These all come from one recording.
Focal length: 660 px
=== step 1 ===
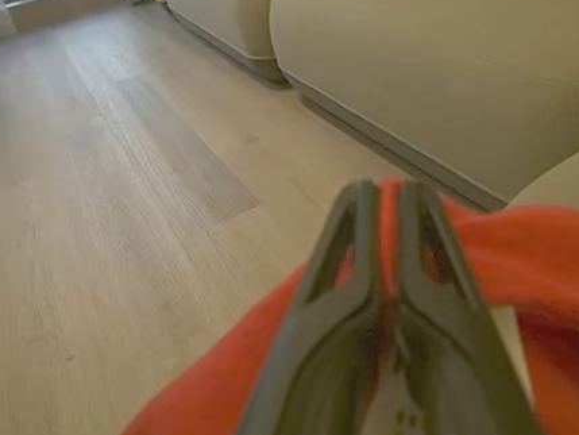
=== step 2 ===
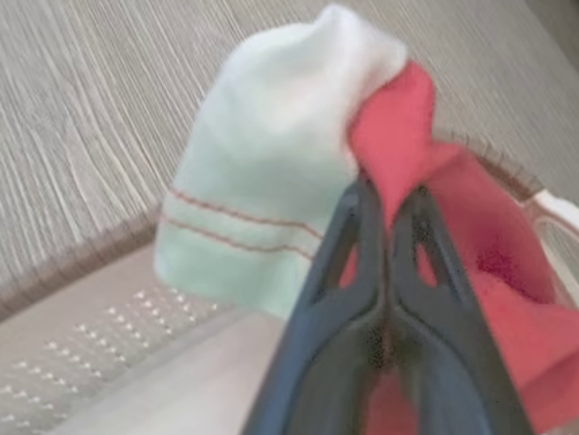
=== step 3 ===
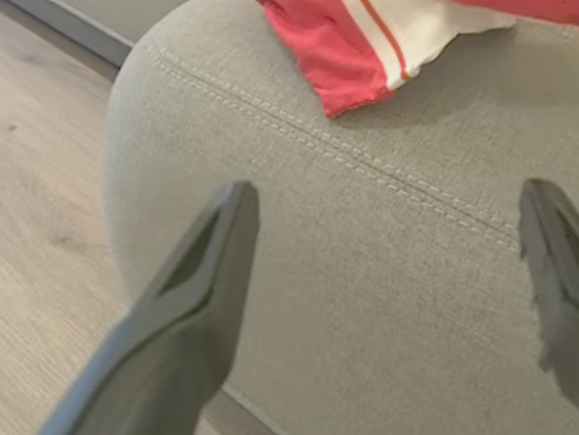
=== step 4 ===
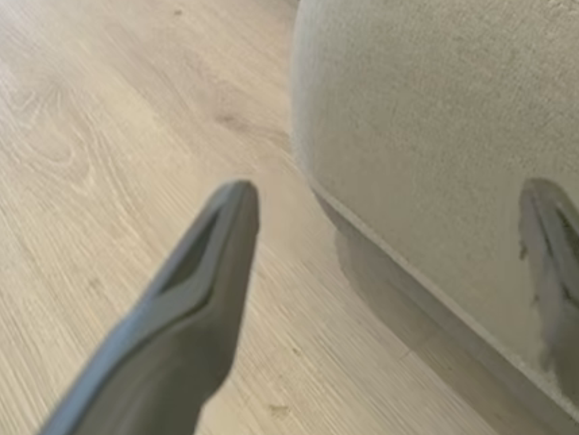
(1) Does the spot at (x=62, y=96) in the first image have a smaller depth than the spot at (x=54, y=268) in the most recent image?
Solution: no
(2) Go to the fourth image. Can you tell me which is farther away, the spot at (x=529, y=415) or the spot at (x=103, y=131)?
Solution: the spot at (x=103, y=131)
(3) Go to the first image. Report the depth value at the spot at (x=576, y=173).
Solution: approx. 2.0 ft
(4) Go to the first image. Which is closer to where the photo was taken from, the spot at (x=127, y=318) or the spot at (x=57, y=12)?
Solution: the spot at (x=127, y=318)
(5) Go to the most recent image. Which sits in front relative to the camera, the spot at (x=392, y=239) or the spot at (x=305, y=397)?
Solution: the spot at (x=392, y=239)
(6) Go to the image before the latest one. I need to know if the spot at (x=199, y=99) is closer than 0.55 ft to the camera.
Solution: no
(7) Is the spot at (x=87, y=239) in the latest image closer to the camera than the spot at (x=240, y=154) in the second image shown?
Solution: no
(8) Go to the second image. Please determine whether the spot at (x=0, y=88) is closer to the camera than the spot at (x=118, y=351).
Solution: no
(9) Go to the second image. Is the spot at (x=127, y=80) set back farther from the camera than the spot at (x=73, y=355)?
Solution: yes
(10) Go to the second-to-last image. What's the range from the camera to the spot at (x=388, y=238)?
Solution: approx. 1.1 ft
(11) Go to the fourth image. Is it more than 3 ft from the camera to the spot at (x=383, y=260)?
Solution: no
